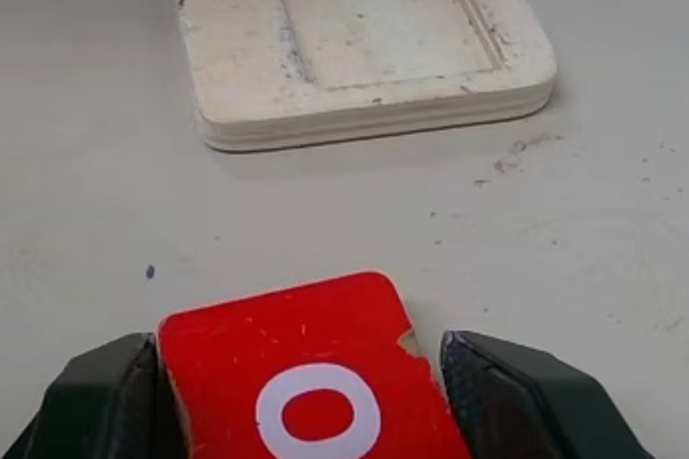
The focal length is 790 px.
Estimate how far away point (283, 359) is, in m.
0.099
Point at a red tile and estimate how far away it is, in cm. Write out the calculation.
Pixel: (313, 411)
Opposite edges: (188, 447), (439, 386)
Apparent span = √((439 − 188)² + (447 − 386)²) = 258 px
Real span ≈ 3.1 cm
Depth = focal length × real span ÷ apparent span = 790 × 3.1 ÷ 258 = 9.5 cm
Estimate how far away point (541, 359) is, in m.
0.091
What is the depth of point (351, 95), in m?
0.121
